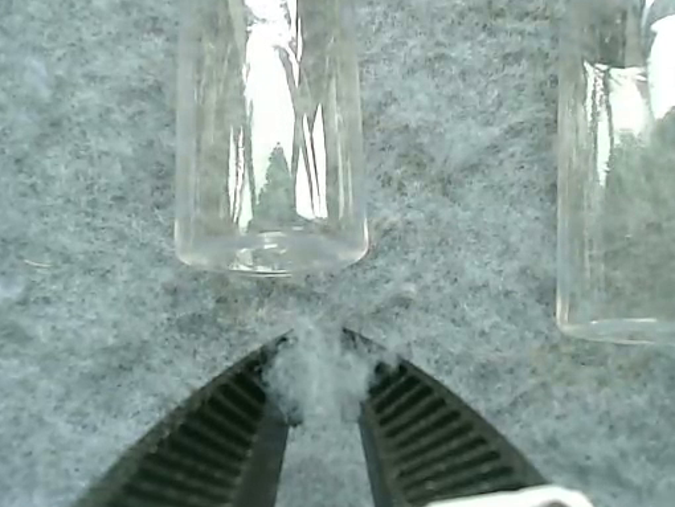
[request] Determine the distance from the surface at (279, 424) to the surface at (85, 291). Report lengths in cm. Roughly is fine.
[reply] approx. 6 cm
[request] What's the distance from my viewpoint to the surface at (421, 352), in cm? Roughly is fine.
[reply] approx. 15 cm
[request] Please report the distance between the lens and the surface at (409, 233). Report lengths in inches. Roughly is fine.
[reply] approx. 6 in
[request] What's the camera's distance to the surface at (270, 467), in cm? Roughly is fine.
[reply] approx. 11 cm
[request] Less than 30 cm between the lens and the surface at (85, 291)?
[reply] yes
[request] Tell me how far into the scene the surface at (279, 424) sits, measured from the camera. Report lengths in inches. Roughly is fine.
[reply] approx. 5 in
